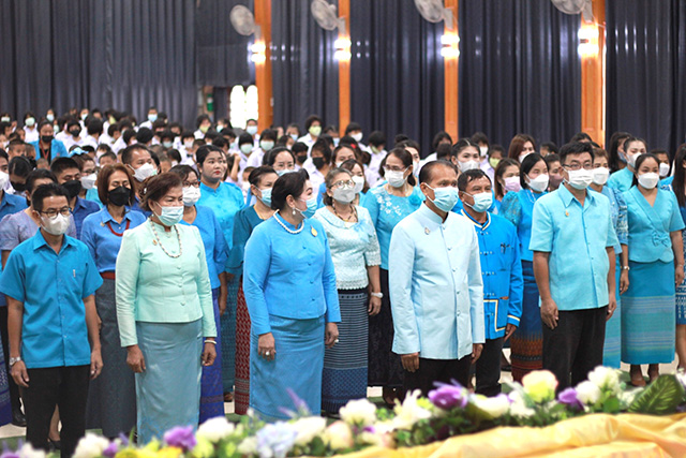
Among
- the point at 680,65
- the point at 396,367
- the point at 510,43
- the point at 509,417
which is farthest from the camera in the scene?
the point at 510,43

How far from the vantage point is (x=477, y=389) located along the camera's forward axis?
26.1ft

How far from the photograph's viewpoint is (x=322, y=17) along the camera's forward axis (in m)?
23.6

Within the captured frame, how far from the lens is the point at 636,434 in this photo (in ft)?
13.8

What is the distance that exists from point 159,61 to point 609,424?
2967cm

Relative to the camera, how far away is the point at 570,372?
774 centimetres

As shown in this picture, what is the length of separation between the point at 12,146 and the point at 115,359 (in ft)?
21.9

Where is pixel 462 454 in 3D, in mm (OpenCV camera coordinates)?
(308, 581, 3864)

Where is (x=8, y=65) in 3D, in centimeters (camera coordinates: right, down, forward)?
(-703, -342, 3144)

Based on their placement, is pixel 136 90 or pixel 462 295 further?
pixel 136 90

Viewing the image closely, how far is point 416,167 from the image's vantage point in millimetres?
12026

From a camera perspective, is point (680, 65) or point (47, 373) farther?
point (680, 65)

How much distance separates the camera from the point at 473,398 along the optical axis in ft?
13.4

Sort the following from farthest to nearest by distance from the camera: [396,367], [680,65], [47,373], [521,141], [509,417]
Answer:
[680,65]
[521,141]
[396,367]
[47,373]
[509,417]

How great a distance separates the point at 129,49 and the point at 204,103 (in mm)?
2665

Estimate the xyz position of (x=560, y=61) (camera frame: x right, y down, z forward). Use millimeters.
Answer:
(2788, -2148, 19234)

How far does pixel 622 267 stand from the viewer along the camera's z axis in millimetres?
9072

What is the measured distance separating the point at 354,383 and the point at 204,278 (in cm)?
157

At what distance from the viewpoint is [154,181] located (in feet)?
21.9

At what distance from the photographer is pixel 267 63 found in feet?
94.1

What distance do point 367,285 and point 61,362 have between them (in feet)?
7.65

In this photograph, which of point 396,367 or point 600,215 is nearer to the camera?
point 600,215

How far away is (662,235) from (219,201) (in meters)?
2.77
